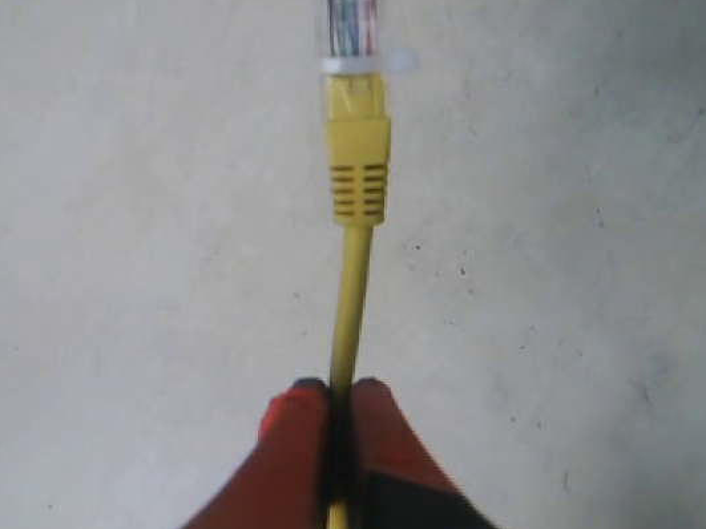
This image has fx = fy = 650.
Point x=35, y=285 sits 10.1 inches from the camera.
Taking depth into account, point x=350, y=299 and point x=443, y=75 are 5.6 inches apart.
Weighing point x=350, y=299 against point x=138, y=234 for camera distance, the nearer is point x=350, y=299.
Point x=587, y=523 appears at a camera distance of 8.7 inches.
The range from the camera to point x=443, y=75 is 9.1 inches.
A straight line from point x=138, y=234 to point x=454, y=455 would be 5.6 inches long.
